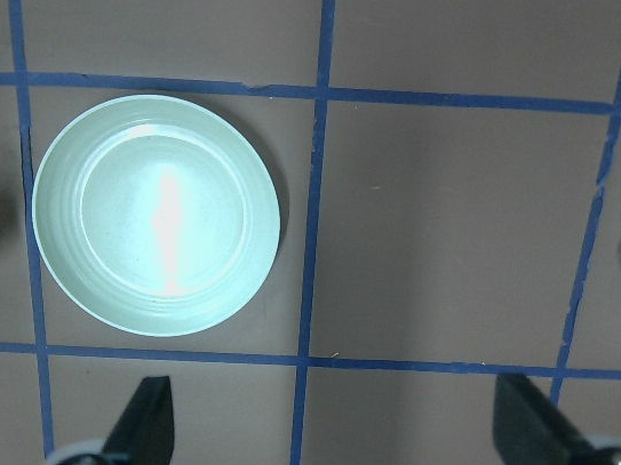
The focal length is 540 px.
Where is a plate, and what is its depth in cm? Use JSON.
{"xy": [156, 211], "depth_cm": 44.9}
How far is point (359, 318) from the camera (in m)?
0.48
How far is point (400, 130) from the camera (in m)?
0.44
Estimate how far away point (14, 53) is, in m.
0.42
